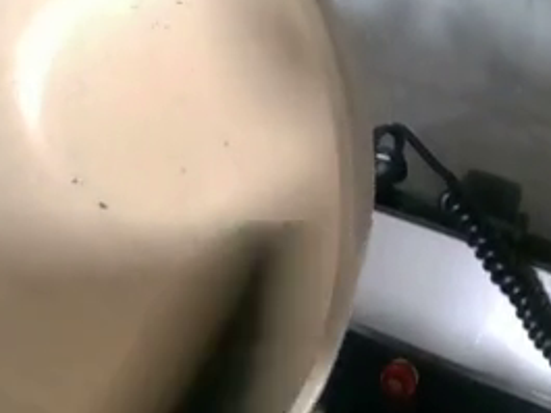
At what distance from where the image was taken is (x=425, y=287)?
0.474 meters

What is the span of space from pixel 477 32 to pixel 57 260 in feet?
1.844

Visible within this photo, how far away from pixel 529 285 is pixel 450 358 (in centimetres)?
9.6

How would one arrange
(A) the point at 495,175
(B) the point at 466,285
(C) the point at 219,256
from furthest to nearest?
(A) the point at 495,175 → (B) the point at 466,285 → (C) the point at 219,256

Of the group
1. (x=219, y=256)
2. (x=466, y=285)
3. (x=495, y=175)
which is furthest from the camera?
(x=495, y=175)

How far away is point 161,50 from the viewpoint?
0.189 m

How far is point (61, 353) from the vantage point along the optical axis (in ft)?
0.547

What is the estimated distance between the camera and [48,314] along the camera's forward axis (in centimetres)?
17.0

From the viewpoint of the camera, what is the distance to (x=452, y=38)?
65.7 cm

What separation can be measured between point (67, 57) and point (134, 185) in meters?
0.041

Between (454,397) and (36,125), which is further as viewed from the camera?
(454,397)

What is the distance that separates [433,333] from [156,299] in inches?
13.96

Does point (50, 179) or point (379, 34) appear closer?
point (50, 179)

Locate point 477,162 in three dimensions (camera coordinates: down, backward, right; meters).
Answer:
(-0.045, -0.671, 0.205)

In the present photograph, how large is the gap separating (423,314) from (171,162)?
35.0cm

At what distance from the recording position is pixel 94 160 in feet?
0.566

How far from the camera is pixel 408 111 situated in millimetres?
694

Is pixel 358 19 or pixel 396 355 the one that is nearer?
pixel 396 355

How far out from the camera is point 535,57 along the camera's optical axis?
0.623 metres

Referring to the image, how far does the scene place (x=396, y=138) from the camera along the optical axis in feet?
1.625

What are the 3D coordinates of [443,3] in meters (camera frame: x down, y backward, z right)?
(-0.197, -0.654, 0.164)

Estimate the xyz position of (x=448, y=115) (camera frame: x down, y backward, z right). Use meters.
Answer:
(-0.093, -0.676, 0.175)
